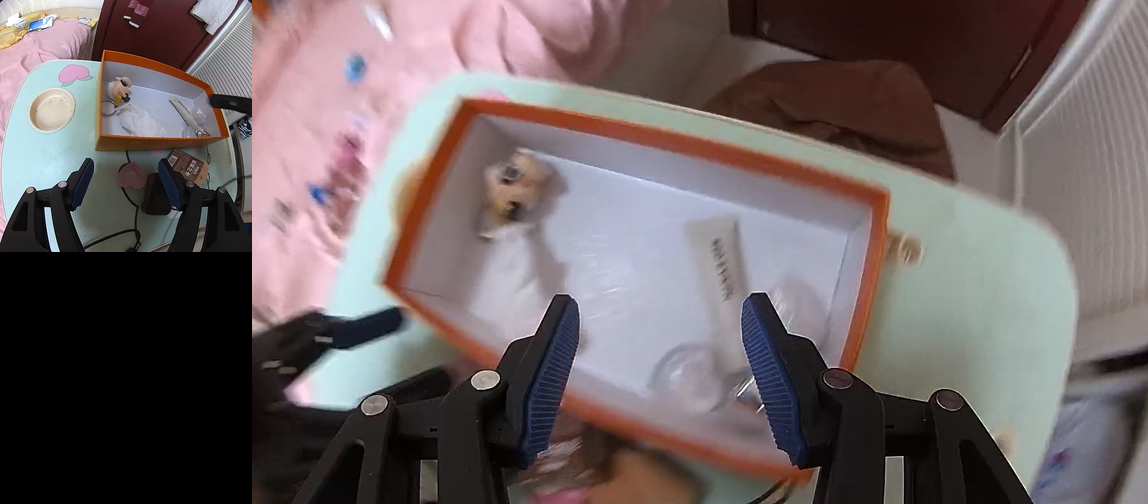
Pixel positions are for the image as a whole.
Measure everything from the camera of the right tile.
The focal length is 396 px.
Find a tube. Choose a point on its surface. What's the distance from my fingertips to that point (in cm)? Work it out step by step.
Where the fingertips would meet: pixel (661, 310), depth ≈ 12.9 cm
Tube: pixel (723, 273), depth ≈ 17.6 cm
Forward = object depth - fingertip depth = 17.6 - 12.9 = 4.7 cm
Right of the fingertips ≈ 2.9 cm
Down from the fingertips ≈ -0.4 cm
Straight-line distance = √(forward² + right² + down²) = √(4.7² + 2.9² + (-0.4)²) = 5.5 cm
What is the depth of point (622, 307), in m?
0.184
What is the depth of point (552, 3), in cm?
40.3
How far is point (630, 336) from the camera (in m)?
0.178
